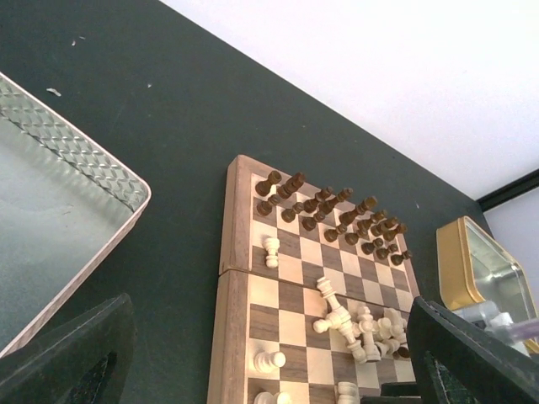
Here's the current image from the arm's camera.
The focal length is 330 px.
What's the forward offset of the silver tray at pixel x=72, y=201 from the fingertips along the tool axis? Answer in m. 0.170 meters.
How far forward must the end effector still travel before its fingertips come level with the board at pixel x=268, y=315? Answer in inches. That'd be 6.0 inches.
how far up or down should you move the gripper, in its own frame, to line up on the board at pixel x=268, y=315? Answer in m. The up/down move of the end effector in its own frame that lines it up with the board at pixel x=268, y=315 is 0.146 meters down.
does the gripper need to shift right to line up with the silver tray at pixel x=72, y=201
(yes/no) No
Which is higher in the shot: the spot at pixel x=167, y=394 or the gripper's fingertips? The gripper's fingertips are higher in the shot.
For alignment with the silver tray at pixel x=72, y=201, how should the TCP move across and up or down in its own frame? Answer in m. The gripper should go 0.167 meters to the left and 0.043 meters down.
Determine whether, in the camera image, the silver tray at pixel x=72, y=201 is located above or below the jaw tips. The silver tray at pixel x=72, y=201 appears above the jaw tips in the camera image.
